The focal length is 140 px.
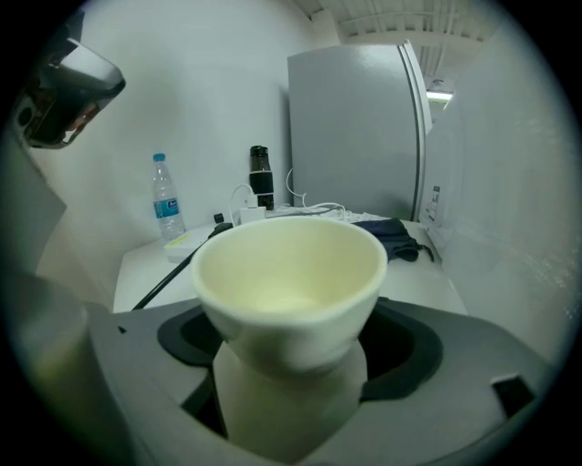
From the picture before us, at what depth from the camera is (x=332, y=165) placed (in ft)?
1.586

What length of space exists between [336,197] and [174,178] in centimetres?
55.5

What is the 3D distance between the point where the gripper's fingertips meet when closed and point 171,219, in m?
0.355

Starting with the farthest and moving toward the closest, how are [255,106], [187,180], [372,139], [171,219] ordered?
[255,106]
[372,139]
[187,180]
[171,219]

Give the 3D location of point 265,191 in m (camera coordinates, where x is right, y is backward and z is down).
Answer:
(-0.102, -0.501, -0.155)

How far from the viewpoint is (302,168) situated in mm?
534

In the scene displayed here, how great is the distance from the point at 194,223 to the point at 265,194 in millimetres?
271

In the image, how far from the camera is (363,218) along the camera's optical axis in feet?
1.234

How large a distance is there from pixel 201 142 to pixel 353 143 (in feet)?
1.693

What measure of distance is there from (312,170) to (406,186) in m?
0.363

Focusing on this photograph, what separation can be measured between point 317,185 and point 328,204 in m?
0.097

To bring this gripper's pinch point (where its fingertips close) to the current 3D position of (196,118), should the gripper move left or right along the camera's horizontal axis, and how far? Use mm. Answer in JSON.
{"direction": "left", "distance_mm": 289}

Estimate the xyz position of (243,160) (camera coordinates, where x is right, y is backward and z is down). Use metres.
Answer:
(-0.189, -0.481, -0.279)

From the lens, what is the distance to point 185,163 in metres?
0.322

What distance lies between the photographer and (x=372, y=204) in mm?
472

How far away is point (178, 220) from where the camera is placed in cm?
30.3

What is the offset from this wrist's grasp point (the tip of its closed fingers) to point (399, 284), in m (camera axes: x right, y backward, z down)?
(0.136, -0.028, 0.009)

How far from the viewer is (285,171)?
67.2 centimetres

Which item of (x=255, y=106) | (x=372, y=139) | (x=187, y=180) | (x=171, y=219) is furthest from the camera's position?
(x=255, y=106)

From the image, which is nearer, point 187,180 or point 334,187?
point 187,180

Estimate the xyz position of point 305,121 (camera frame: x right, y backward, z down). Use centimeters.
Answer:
(5.2, -45.8, -44.1)

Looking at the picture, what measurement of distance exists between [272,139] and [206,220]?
18.14 inches

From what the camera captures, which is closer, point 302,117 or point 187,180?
point 187,180

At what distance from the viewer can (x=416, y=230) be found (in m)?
0.275

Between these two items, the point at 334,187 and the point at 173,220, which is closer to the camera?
the point at 173,220

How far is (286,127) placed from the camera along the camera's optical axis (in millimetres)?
614
